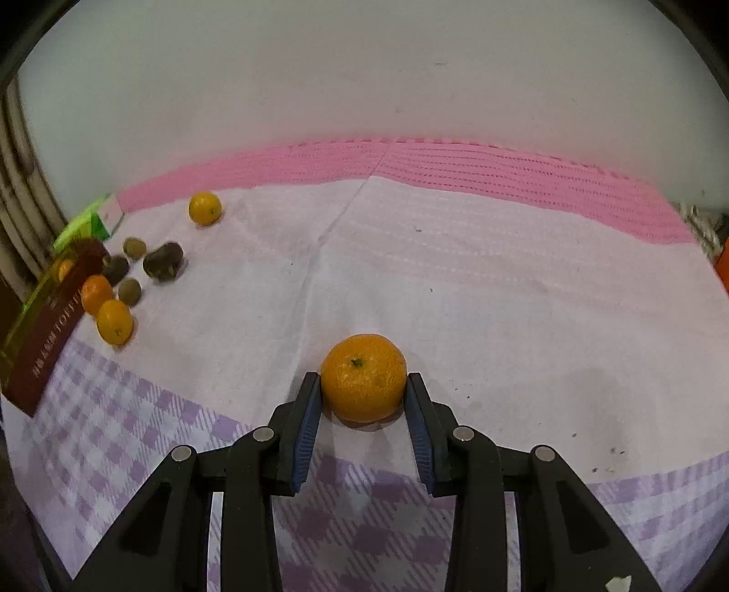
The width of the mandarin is 35 mm.
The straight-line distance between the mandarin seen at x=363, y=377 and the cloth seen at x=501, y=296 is 108 mm.
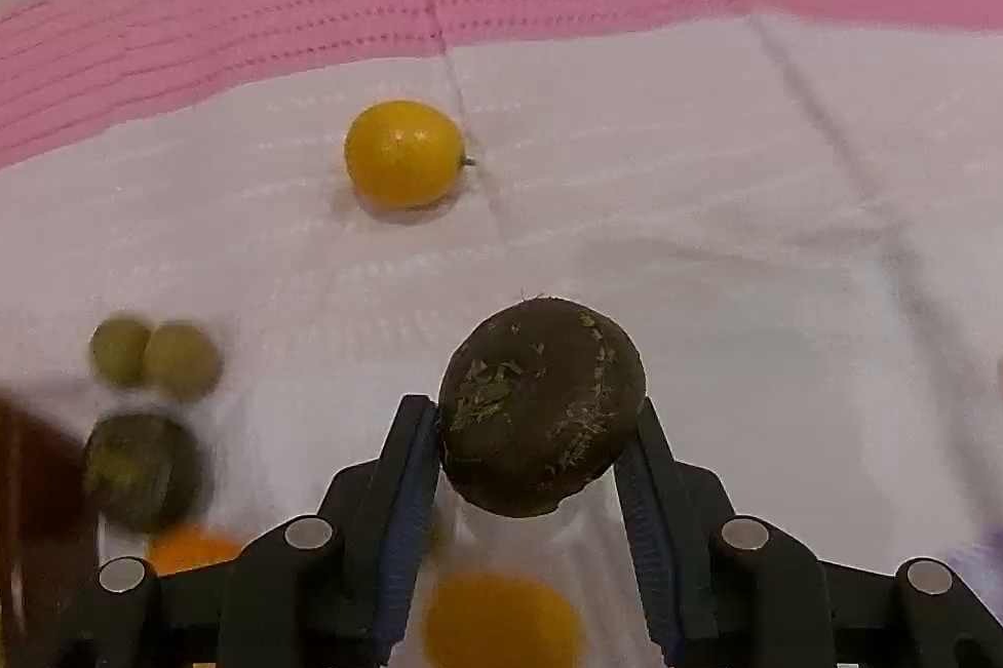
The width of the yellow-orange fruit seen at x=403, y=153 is 40 mm.
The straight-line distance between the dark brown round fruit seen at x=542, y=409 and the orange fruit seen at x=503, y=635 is 62 mm.
